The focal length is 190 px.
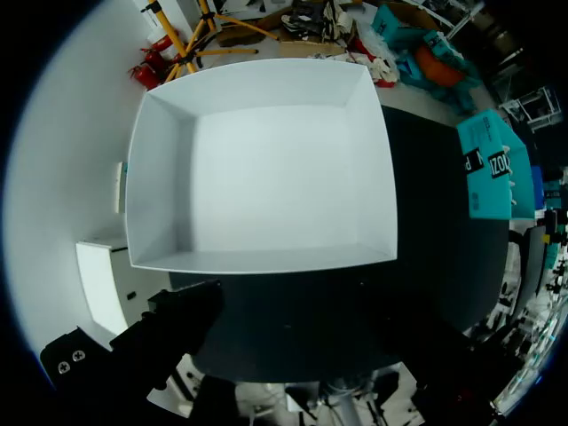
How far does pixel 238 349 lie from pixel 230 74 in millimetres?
549

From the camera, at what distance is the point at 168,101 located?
253 millimetres

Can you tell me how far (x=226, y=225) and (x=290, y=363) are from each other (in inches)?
13.92

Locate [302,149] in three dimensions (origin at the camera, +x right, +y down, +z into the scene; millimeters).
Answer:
(26, -130, 343)

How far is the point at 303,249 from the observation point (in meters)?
0.335

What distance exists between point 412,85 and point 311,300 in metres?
2.008

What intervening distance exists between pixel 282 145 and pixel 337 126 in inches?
4.75

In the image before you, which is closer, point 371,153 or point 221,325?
point 371,153

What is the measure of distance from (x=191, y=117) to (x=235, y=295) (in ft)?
1.302

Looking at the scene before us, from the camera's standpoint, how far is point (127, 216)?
202 mm

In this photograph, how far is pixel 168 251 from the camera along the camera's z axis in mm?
311

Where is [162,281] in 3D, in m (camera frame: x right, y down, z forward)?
(-0.530, 0.270, 0.628)

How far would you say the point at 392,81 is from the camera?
1016mm

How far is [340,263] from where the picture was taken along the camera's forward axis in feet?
0.715

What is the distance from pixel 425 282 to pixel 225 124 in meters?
0.583

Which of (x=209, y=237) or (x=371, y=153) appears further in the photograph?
(x=209, y=237)

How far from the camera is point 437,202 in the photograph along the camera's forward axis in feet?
1.139

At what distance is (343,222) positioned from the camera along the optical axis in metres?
0.346

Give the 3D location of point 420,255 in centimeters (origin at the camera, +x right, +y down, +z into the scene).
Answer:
(30.2, 8.6, 34.8)

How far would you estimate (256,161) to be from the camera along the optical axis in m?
0.343
